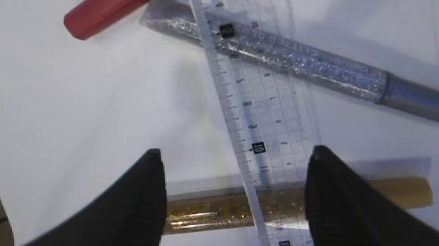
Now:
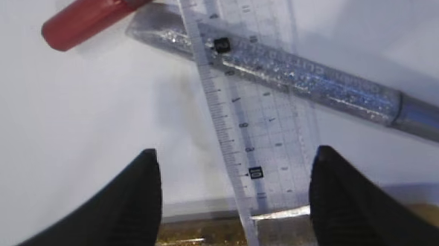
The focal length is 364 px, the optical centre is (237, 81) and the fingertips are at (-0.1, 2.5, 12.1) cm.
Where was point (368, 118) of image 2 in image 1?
[359, 96]
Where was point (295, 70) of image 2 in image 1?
[292, 53]
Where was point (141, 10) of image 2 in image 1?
[152, 2]
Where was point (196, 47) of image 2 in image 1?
[203, 33]
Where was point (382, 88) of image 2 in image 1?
[371, 68]
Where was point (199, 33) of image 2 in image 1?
[206, 20]
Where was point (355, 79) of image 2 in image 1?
[346, 60]
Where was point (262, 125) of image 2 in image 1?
[264, 103]
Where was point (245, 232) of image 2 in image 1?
[249, 204]
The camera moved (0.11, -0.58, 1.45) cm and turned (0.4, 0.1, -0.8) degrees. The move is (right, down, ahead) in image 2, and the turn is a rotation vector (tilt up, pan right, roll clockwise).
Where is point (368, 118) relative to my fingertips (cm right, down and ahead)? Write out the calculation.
Match in image 1: (359, 96)
Lens distortion: small
Without the rotation = (359, 96) rotated by (-0.4, -0.1, 0.8) degrees = (358, 100)
Parallax in y = 100 - 118 = -18 px
Pixels from centre = 100 - 81 = 19 px
Depth = (focal length * move down - pixels from centre * move ahead) / parallax = (364 * (-0.58) - 19 * 1.45) / (-18) = (-211.12 - 27.55) / (-18) = -238.67 / (-18) = 13.3 cm
Right of the camera = (x - centre x) * depth / focal length = (368 - 237) * 13.3 / 364 = 4.8 cm
Down from the camera = (y - centre y) * depth / focal length = (118 - 81) * 13.3 / 364 = 1.4 cm
From the fingertips = (right, down, depth) - fingertips = (4.8, 1.4, 13.3) - (-0.1, 2.5, 12.1) = (4.9, -1.1, 1.2) cm
Between the fingers? maybe
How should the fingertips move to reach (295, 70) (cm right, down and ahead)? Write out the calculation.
Match in image 1: (292, 53)
Lens distortion: small, but the parallax is too slight for a reliable depth
Estimated depth ≈ 12.5 cm
Right of the camera = (x - centre x) * depth / focal length = (295 - 237) * 12.5 / 364 = 2.0 cm
Down from the camera = (y - centre y) * depth / focal length = (70 - 81) * 12.5 / 364 = -0.4 cm
From the fingertips = (right, down, depth) - fingertips = (2.0, -0.4, 12.5) - (-0.1, 2.5, 12.1) = (2.1, -2.9, 0.4) cm
Between the fingers? no
